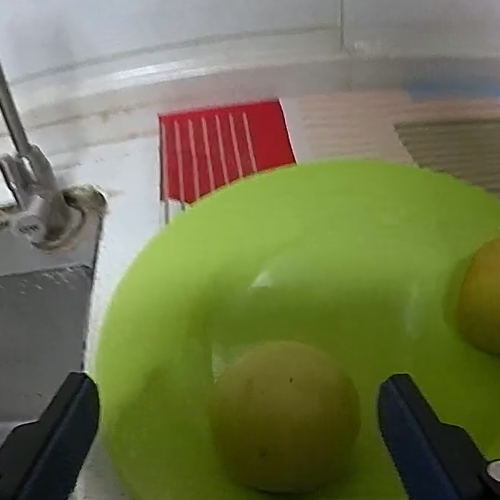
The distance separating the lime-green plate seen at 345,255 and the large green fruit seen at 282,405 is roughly 111mm.
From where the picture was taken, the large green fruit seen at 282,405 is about 126mm away.
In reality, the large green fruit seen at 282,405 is 46mm wide.
